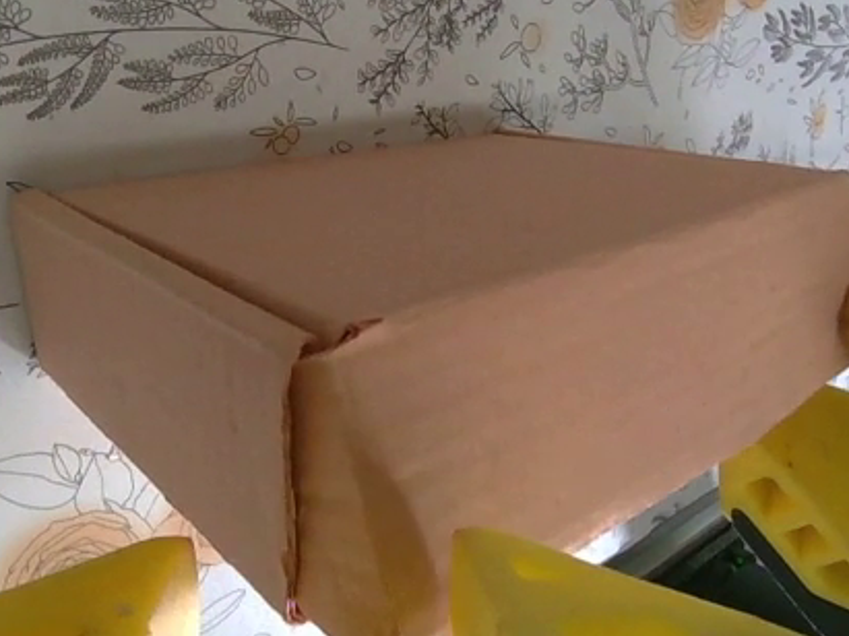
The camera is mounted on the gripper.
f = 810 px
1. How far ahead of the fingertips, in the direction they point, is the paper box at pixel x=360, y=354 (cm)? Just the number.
0.7
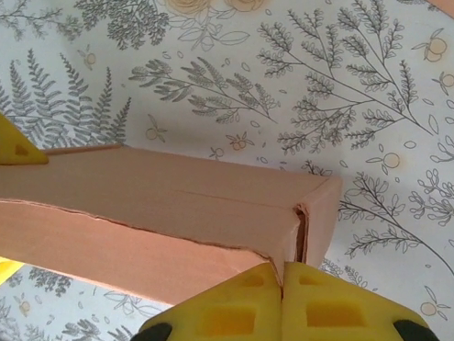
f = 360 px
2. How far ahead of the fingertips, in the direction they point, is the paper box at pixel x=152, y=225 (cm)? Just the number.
1.5
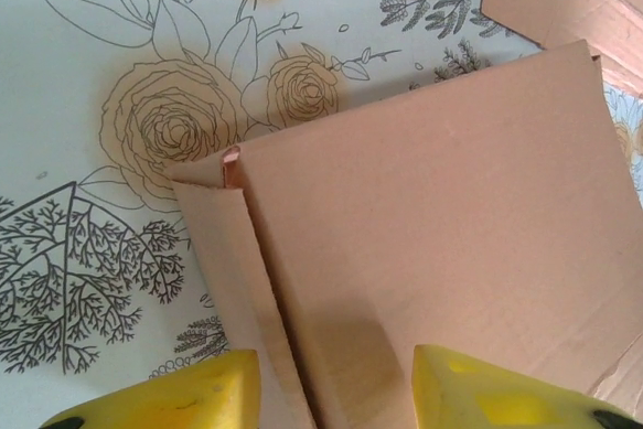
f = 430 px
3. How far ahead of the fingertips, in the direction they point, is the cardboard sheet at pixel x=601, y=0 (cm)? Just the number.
16.9
